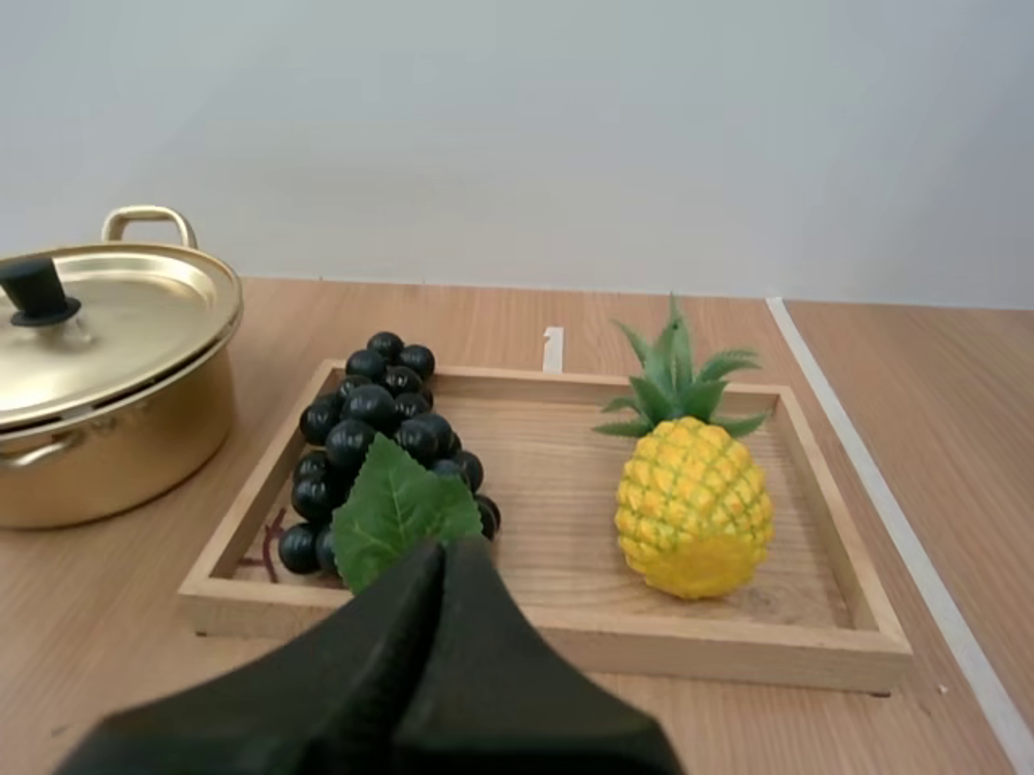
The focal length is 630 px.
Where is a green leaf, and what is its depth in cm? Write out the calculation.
Pixel: (401, 514)
Edges: (332, 531), (455, 473)
Span in pixels = √((455 − 332)² + (531 − 473)²) = 136 px
Real span ≈ 4.7 cm
Depth = focal length × real span / span in pixels = 630 × 4.7 / 136 = 21.8 cm
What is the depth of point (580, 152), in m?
0.424
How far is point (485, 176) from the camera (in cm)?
43.8
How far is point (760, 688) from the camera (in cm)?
22.6
